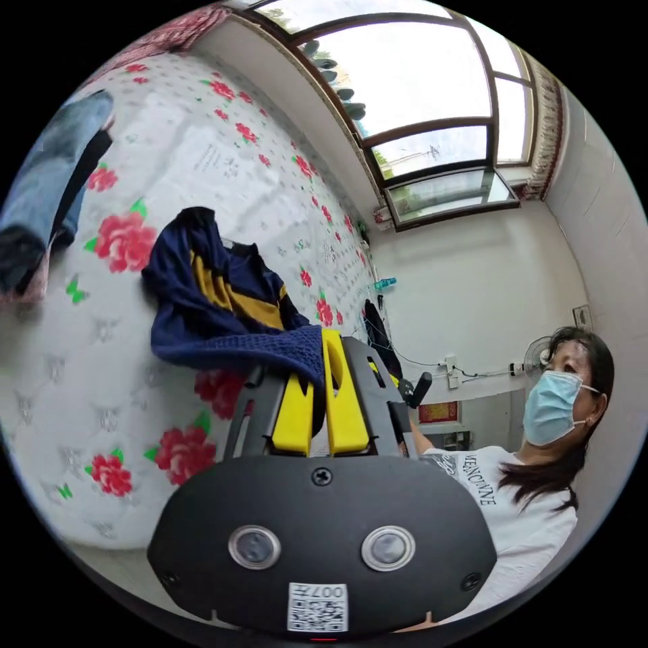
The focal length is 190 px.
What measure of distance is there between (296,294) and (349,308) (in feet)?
1.844

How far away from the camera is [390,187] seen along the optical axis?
174.3 centimetres

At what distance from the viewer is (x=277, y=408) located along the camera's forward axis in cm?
7.2

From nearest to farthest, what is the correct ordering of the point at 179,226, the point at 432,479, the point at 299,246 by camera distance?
the point at 432,479 < the point at 179,226 < the point at 299,246

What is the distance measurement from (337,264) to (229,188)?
32.50 inches

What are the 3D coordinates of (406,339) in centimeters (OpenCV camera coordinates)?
(85.4, 10.9, 196.2)

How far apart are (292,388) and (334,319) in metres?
0.906

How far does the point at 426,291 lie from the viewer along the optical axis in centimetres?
187.3

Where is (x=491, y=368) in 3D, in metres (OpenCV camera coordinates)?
(1.653, 0.393, 1.455)

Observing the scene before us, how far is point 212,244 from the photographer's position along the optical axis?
1.150 ft

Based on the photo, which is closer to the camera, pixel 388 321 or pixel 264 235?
pixel 264 235

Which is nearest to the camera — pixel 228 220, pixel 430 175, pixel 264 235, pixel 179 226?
pixel 179 226

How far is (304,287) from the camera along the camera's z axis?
785 mm

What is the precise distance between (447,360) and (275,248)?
185.5 cm

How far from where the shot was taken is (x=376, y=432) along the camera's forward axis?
65 mm

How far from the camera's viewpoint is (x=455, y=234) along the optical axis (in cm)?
169.5

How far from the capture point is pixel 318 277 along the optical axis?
920 millimetres

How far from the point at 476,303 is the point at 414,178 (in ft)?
5.014

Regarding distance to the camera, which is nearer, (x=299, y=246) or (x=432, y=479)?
(x=432, y=479)

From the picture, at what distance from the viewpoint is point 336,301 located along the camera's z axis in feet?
3.480

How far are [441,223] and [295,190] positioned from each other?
1.812 m

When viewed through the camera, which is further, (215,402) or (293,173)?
(293,173)

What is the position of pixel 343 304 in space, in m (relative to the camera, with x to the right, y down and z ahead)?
(0.094, -0.152, 1.136)
